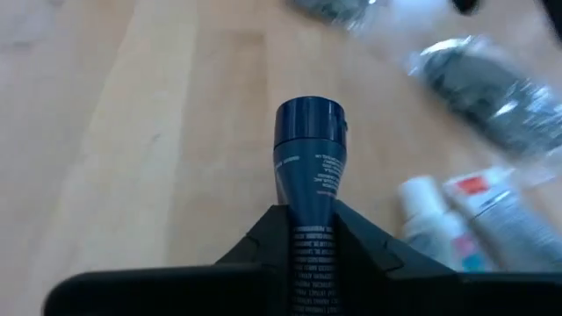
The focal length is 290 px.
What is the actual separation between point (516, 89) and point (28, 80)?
30.7 centimetres

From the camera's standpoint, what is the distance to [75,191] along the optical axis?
12.4 cm

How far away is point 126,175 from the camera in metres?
0.13

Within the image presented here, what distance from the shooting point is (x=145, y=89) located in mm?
163

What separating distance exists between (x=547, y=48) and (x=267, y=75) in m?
0.26

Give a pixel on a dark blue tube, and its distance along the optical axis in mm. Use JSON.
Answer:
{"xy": [306, 167], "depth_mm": 94}

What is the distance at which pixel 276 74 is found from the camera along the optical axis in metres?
0.18

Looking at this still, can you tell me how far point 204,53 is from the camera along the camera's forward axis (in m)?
0.19

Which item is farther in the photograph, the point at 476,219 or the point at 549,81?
the point at 549,81

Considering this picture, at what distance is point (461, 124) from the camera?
0.591 feet

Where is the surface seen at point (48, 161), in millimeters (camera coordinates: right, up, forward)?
(-108, 0, 130)

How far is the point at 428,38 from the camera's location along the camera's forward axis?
237mm

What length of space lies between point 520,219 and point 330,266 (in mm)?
97

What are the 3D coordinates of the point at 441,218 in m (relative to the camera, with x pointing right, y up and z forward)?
(0.065, -0.023, 0.117)

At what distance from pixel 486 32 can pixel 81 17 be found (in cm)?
32.9

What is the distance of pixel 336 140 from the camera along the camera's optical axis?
0.329 feet

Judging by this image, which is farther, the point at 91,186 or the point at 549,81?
the point at 549,81

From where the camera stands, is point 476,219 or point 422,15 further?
point 422,15
